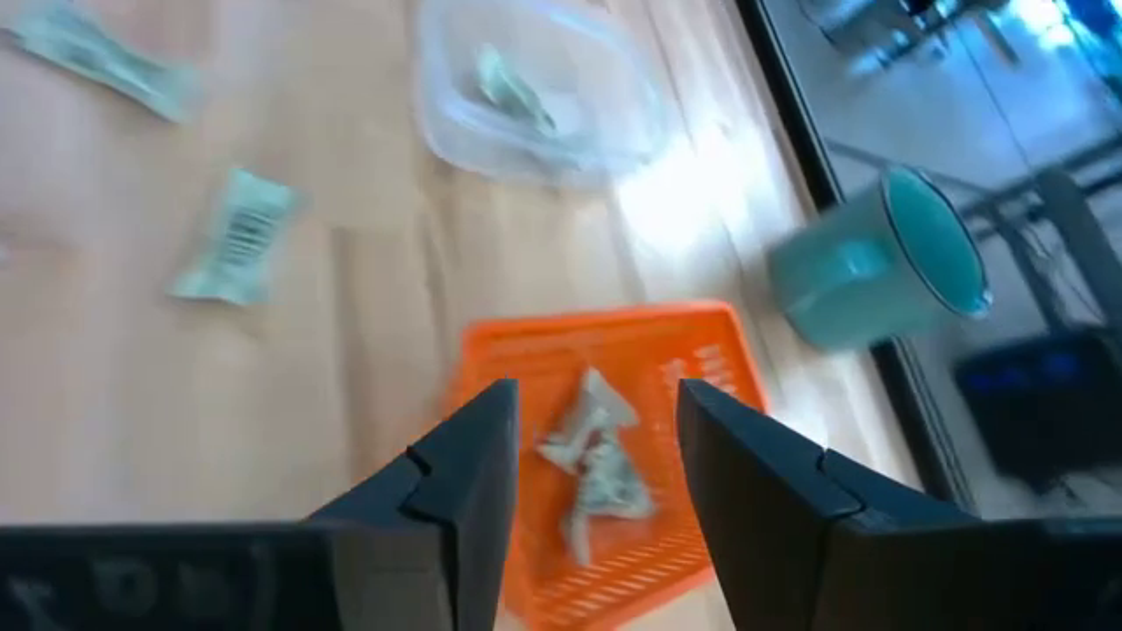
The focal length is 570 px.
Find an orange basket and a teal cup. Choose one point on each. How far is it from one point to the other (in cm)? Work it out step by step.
Orange basket: at (649, 344), depth ≈ 29.6 cm
Teal cup: at (879, 269), depth ≈ 34.1 cm
Gap across the image ≈ 15.1 cm
Depth gap = 34.1 - 29.6 = 4.5 cm
Distance = sqrt(gap across the image^2 + depth gap^2) = sqrt(15.1^2 + 4.5^2) = 15.8 cm
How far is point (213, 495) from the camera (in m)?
0.195
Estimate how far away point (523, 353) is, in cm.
24.2
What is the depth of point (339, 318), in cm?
24.1
